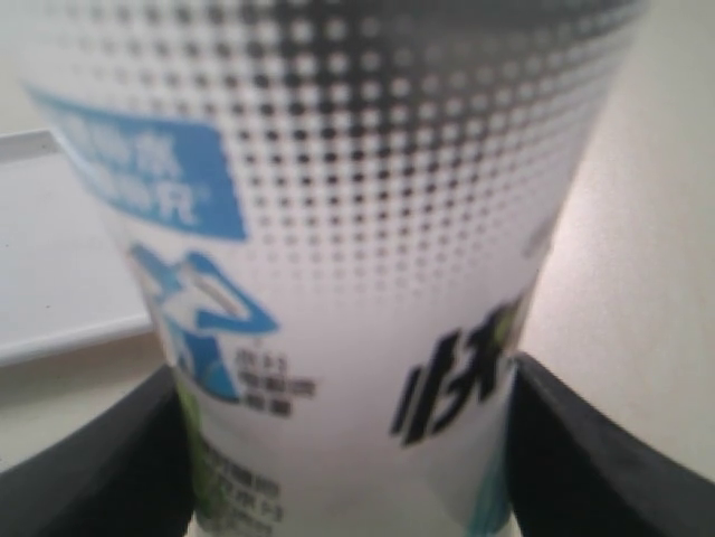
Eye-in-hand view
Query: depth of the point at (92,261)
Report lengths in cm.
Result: That's 22.7 centimeters.
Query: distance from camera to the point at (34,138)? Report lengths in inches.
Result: Around 12.4 inches.
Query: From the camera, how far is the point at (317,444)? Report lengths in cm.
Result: Its depth is about 6.1 centimeters.
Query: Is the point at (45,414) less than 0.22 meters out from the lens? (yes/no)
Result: yes
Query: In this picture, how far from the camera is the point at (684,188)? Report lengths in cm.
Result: It's 25.3 centimeters away.
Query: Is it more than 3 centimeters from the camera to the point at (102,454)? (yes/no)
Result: yes
